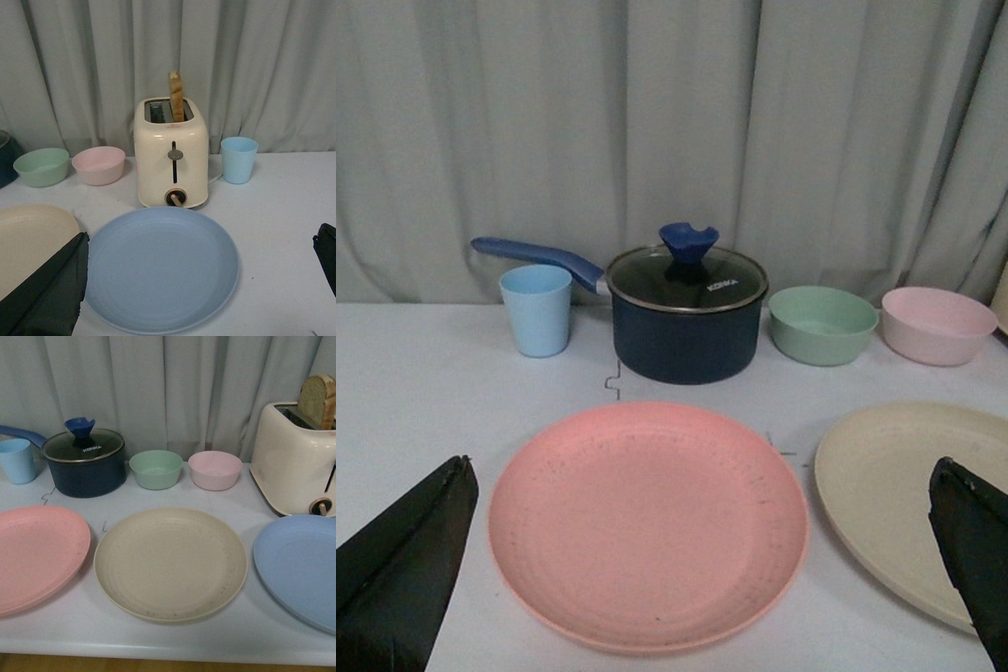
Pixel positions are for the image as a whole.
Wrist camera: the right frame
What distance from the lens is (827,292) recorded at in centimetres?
68.8

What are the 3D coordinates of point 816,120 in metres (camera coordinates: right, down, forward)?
(0.148, -0.221, 0.582)

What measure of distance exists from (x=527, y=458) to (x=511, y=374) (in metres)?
0.16

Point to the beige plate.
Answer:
(920, 497)

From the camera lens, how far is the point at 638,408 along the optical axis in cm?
50.3

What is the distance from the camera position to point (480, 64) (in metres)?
0.54

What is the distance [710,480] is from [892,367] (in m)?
0.28

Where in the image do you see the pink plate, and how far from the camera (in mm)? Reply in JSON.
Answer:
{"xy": [648, 527], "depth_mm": 417}

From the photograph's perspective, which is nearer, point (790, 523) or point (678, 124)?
point (790, 523)

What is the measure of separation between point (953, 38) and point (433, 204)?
1.819 feet

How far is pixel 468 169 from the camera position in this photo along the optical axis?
597 mm

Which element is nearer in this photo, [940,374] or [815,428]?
[815,428]

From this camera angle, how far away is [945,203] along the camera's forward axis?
0.66m

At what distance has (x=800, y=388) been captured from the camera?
1.924 feet

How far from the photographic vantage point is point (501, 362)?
0.61m

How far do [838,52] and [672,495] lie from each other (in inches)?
17.37

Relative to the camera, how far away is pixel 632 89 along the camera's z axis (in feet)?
1.80

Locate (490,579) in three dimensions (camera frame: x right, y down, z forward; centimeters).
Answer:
(-12.6, 16.9, 37.7)
